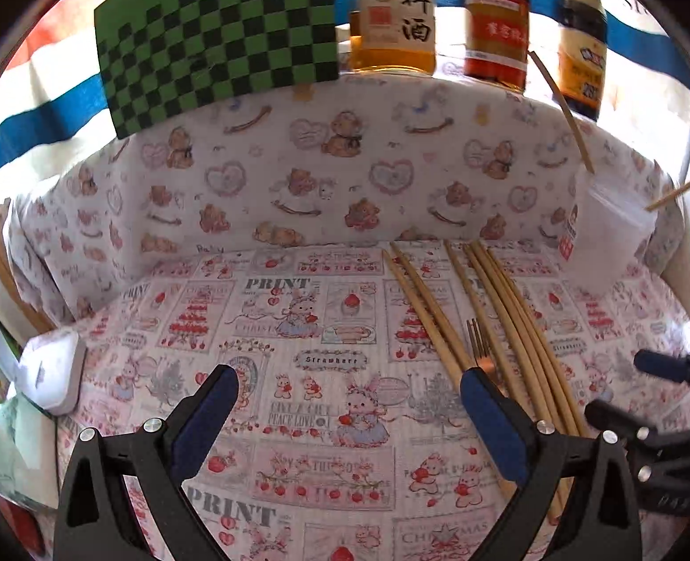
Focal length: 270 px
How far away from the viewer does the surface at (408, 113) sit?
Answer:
Approx. 16.6 centimeters.
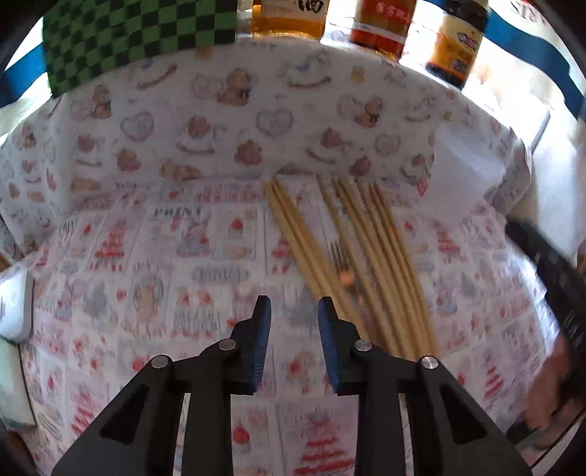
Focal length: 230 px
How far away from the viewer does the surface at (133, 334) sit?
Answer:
Approx. 12.5 centimeters.
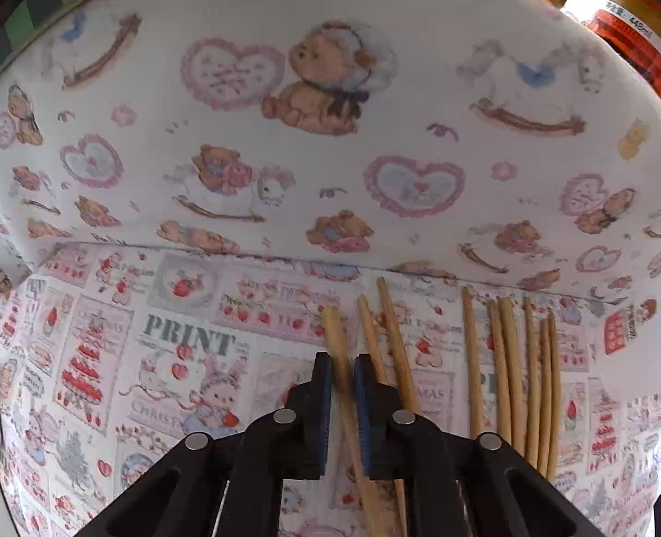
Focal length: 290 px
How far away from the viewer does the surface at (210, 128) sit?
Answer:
Approx. 7.8 centimeters.
